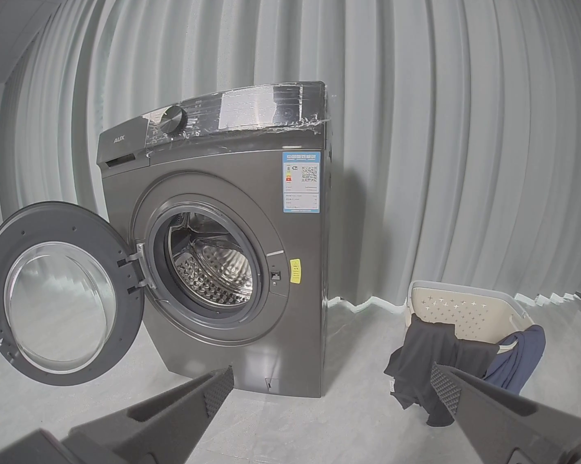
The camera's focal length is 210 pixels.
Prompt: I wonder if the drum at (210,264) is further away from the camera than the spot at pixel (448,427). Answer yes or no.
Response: yes

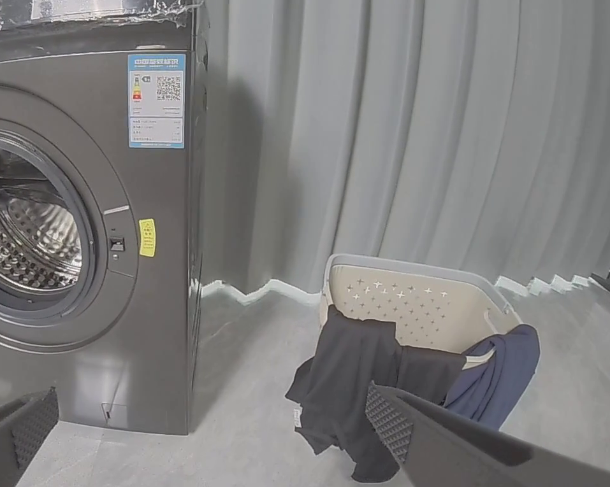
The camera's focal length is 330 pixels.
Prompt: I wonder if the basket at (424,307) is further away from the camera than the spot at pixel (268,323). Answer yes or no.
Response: no

